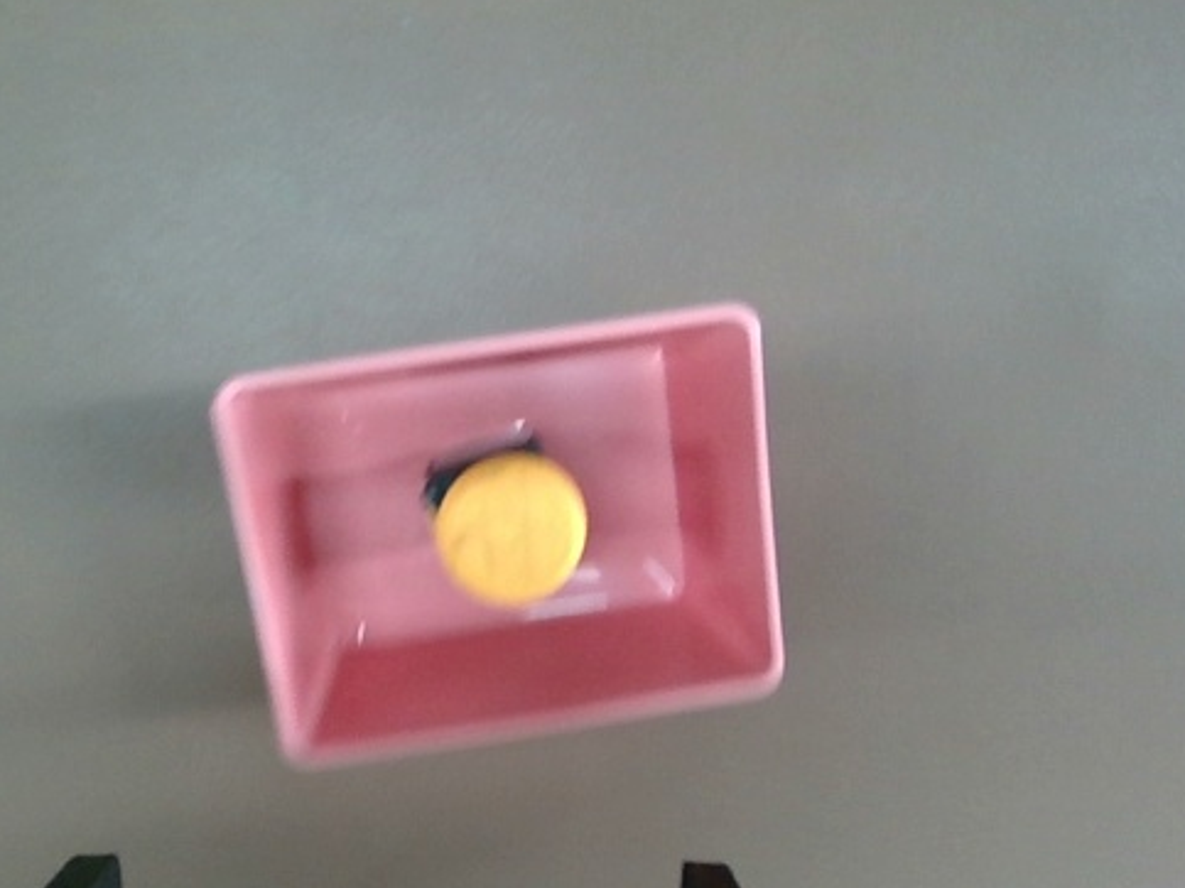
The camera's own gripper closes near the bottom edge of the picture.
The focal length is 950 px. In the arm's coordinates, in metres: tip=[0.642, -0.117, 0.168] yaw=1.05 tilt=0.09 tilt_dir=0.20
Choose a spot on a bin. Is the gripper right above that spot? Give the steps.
Bin: pixel (712, 634)
Spot straight below the gripper: (406, 625)
Offset right in the image ≈ 0.100 m
Offset up in the image ≈ 0.000 m
Image right, in the arm's axes = (cos(yaw), sin(yaw)) = (cos(1.05), sin(1.05)) = (0.498, 0.867)
Image up, in the arm's axes = (-sin(yaw), cos(yaw)) = (-0.867, 0.498)
Move = offset right * image right + offset up * image up = 0.100 * (0.498, 0.867) + 0.000 * (-0.867, 0.498) = (0.050, 0.087) m
New position = tip + move = (0.642, -0.117) + (0.050, 0.087) = (0.692, -0.030) m
Length of the move = sqrt(0.050^2 + 0.087^2) = 0.100 m
Lined up (within 0.02 m)? 0.100 >= 0.02, so no
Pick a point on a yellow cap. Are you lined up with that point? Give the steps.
Yellow cap: pixel (506, 526)
Spot straight below the gripper: (406, 625)
Offset right in the image ≈ 0.027 m
Offset up in the image ≈ 0.048 m
Image right, in the arm's axes = (cos(yaw), sin(yaw)) = (cos(1.05), sin(1.05)) = (0.498, 0.867)
Image up, in the arm's axes = (-sin(yaw), cos(yaw)) = (-0.867, 0.498)
Move = offset right * image right + offset up * image up = 0.027 * (0.498, 0.867) + 0.048 * (-0.867, 0.498) = (-0.028, 0.047) m
New position = tip + move = (0.642, -0.117) + (-0.028, 0.047) = (0.614, -0.070) m
Length of the move = sqrt((-0.028)^2 + 0.047^2) = 0.055 m
Lined up (within 0.02 m)? 0.055 >= 0.02, so no
